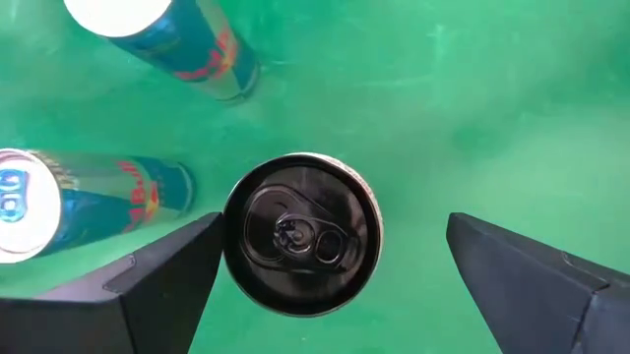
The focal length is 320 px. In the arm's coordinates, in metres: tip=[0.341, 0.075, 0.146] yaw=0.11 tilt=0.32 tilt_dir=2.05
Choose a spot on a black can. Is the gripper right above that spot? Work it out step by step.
Black can: at (302, 212)
Going straight down, the gripper lands at: (345, 231)
Gap right in the picture ≈ -0.014 m
Gap up in the picture ≈ 0.007 m
Picture right, in the arm's axes = (cos(yaw), sin(yaw)) = (cos(0.11), sin(0.11)) = (0.994, 0.110)
Picture up, in the arm's axes = (-sin(yaw), cos(yaw)) = (-0.110, 0.994)
Move = gap right × picture right + gap up × picture up = -0.014 × (0.994, 0.110) + 0.007 × (-0.110, 0.994) = (-0.015, 0.005) m
Target = tip + move = (0.341, 0.075) + (-0.015, 0.005) = (0.326, 0.080) m
Length of the move = √((-0.015)² + 0.005²) = 0.016 m
Lined up (within 0.02 m)? 0.016 < 0.02, so yes
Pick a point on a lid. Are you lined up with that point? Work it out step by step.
Lid: at (30, 190)
Going straight down, the gripper lands at: (345, 231)
Gap right in the picture ≈ -0.140 m
Gap up in the picture ≈ 0.010 m
Picture right, in the arm's axes = (cos(yaw), sin(yaw)) = (cos(0.11), sin(0.11)) = (0.994, 0.110)
Picture up, in the arm's axes = (-sin(yaw), cos(yaw)) = (-0.110, 0.994)
Move = gap right × picture right + gap up × picture up = -0.140 × (0.994, 0.110) + 0.010 × (-0.110, 0.994) = (-0.140, -0.005) m
Target = tip + move = (0.341, 0.075) + (-0.140, -0.005) = (0.201, 0.070) m
Length of the move = √((-0.140)² + (-0.005)²) = 0.140 m
Lined up (within 0.02 m)? 0.140 ≥ 0.02, so no
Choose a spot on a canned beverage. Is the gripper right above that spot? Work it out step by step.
Canned beverage: at (80, 198)
Going straight down, the gripper lands at: (345, 231)
Gap right in the picture ≈ -0.128 m
Gap up in the picture ≈ 0.005 m
Picture right, in the arm's axes = (cos(yaw), sin(yaw)) = (cos(0.11), sin(0.11)) = (0.994, 0.110)
Picture up, in the arm's axes = (-sin(yaw), cos(yaw)) = (-0.110, 0.994)
Move = gap right × picture right + gap up × picture up = -0.128 × (0.994, 0.110) + 0.005 × (-0.110, 0.994) = (-0.128, -0.009) m
Target = tip + move = (0.341, 0.075) + (-0.128, -0.009) = (0.213, 0.066) m
Length of the move = √((-0.128)² + (-0.009)²) = 0.128 m
Lined up (within 0.02 m)? 0.128 ≥ 0.02, so no
